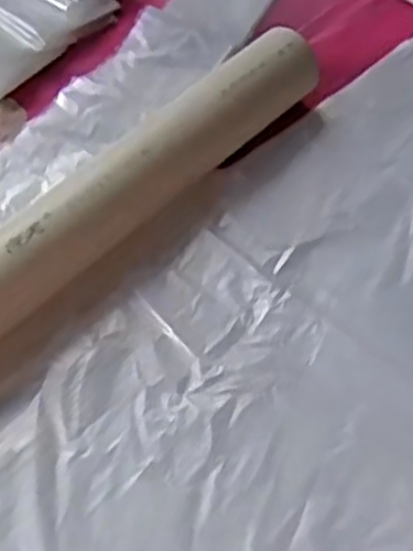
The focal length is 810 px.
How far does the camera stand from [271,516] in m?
0.329

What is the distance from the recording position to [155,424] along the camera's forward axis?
0.345 metres

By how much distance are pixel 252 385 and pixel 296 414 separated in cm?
2.3

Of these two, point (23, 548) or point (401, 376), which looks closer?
point (23, 548)

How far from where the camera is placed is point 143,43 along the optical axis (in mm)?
449

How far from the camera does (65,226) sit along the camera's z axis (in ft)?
1.162

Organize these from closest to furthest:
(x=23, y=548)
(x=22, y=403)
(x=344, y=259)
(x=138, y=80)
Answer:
(x=23, y=548) → (x=22, y=403) → (x=344, y=259) → (x=138, y=80)

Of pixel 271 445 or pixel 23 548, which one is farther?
pixel 271 445

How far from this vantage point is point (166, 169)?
0.385 m

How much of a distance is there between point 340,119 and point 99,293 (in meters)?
0.163

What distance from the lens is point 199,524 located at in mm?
325

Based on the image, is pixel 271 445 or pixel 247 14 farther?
pixel 247 14

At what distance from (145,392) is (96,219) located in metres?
0.080

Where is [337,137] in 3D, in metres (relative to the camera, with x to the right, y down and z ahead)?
(0.067, -0.071, 0.428)

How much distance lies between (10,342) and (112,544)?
101 mm

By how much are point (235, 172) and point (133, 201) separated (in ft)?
0.208

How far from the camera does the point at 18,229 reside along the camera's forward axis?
34.5 centimetres

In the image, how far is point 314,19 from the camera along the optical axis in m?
0.473

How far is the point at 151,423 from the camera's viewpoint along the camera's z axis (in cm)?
34.5

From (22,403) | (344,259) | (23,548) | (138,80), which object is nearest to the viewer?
(23,548)

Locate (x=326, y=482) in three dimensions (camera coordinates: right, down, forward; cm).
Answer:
(4.9, 8.5, 33.7)

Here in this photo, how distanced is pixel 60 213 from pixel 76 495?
120mm

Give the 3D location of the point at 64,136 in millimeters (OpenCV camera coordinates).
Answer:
(-74, -72, 419)
